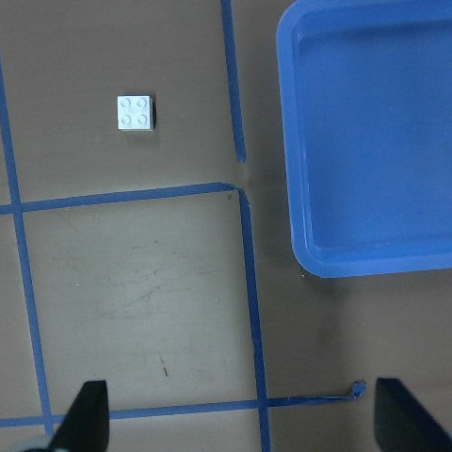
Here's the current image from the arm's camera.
In this image, the tray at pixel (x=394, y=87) sits on the gripper's right.
Seen from the camera, the tray lies at a depth of 0.434 metres.
The gripper's vertical error to the tray, expressed in its own frame, is 0.165 metres up.
